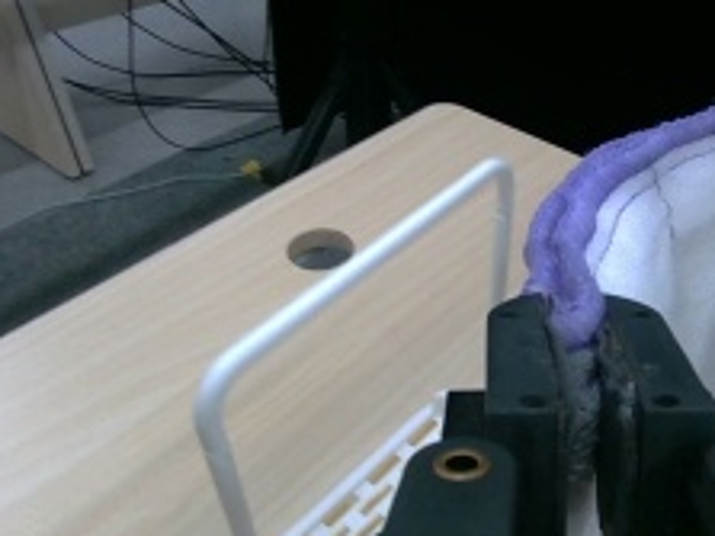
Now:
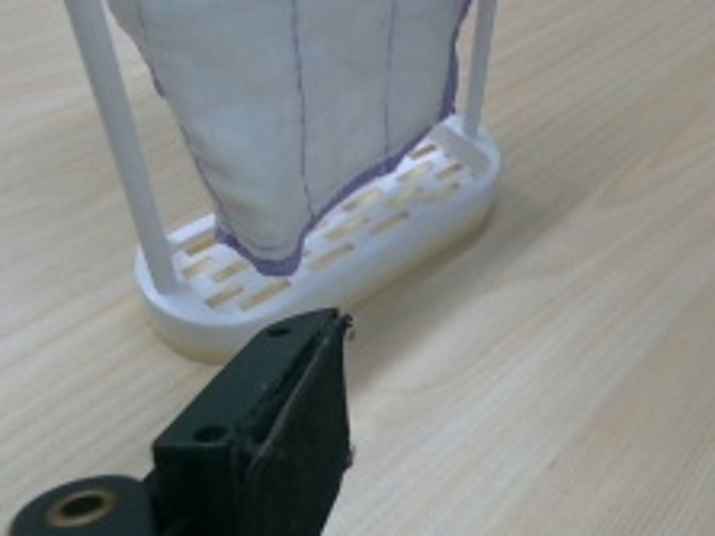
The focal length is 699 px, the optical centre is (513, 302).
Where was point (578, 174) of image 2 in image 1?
hidden
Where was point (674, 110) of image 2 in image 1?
hidden
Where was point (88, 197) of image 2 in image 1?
[182, 504]
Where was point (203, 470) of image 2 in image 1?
on the gripper
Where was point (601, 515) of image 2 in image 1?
out of view
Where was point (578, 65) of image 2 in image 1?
hidden
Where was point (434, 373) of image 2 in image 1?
out of view
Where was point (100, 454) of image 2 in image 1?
out of view
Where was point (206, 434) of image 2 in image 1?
on the gripper
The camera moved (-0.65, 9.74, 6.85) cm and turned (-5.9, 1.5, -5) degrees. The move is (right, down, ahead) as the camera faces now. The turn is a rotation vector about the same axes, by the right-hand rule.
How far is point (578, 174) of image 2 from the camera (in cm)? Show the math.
In image 1: hidden, so can't triangulate
Estimated depth ≈ 36.6 cm
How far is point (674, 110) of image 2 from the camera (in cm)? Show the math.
In image 1: hidden, so can't triangulate
Estimated depth ≈ 42.1 cm
